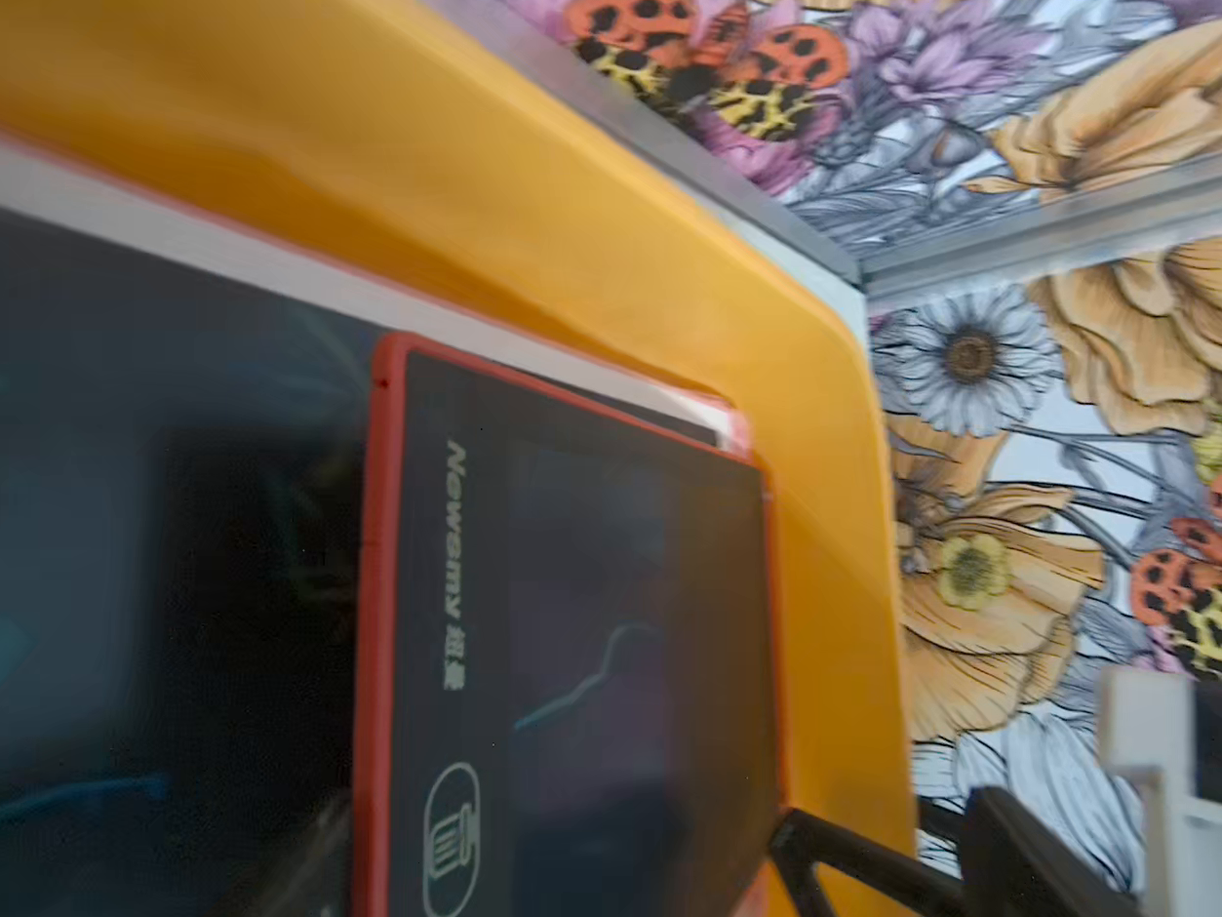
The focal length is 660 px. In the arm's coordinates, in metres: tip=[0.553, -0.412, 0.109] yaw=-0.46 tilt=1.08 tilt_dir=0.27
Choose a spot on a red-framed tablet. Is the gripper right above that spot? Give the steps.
Red-framed tablet: pixel (569, 729)
Where the gripper would land: (504, 784)
Gap right in the image ~ 0.021 m
Gap up in the image ~ 0.005 m
Image right, in the arm's axes = (cos(yaw), sin(yaw)) = (cos(-0.46), sin(-0.46)) = (0.896, -0.444)
Image up, in the arm's axes = (-sin(yaw), cos(yaw)) = (0.444, 0.896)
Move = gap right * image right + gap up * image up = 0.021 * (0.896, -0.444) + 0.005 * (0.444, 0.896) = (0.021, -0.005) m
New position = tip + move = (0.553, -0.412) + (0.021, -0.005) = (0.574, -0.417) m
Distance to move = sqrt(0.021**2 + (-0.005)**2) = 0.022 m
Lined up (within 0.02 m)? 0.022 >= 0.02, so no
